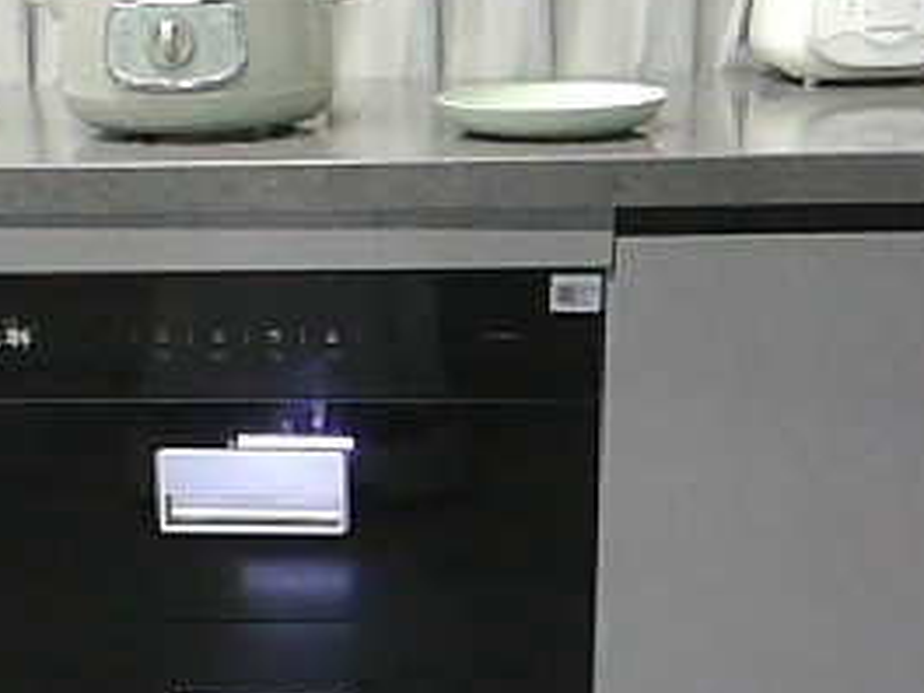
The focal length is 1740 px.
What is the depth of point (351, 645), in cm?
151.9
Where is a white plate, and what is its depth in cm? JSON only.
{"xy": [495, 110], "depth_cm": 141.4}
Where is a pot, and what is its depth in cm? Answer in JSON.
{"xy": [215, 50], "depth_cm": 142.9}
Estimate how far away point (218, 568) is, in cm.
150.3
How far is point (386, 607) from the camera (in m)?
1.502
